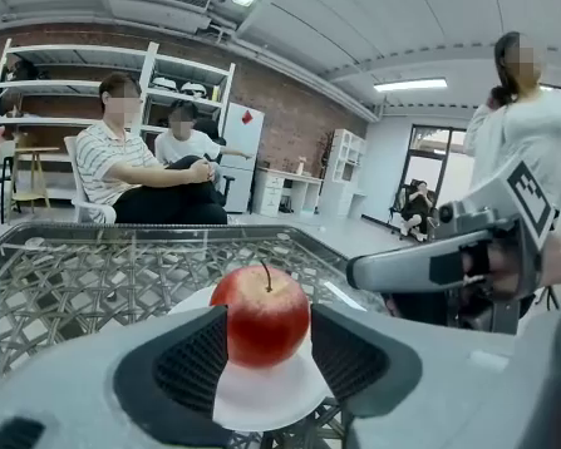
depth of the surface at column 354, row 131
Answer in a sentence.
The scene depth at the surface at column 354, row 131 is 4.24 metres.

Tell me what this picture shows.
A red apple sits on a white plate between dark gripper jaws, on a table with a lattice pattern, with several people in the room behind it.

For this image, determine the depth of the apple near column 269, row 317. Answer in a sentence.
The picture puts the apple near column 269, row 317 at a depth of 0.12 metres.

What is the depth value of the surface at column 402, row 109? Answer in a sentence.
Looking through the camera, the surface at column 402, row 109 is about 3.49 metres away.

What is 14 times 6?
84

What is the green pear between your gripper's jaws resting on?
It's a red apple, on a white plate.

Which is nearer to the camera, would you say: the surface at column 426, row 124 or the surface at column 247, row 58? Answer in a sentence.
Between the surface at column 426, row 124 and the surface at column 247, row 58, the one that comes first in depth is the surface at column 247, row 58.

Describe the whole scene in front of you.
Your gripper's dark jaws are on either side of a red apple on a white plate, which rests on a lattice-patterned table. Another gripper-like device is on the right, near a standing person in a light top. Behind the table, other people are seated in a room with white shelves, a brick wall and a pale fridge-like cabinet.

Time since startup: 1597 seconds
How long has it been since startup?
It has been 1597 seconds since startup.

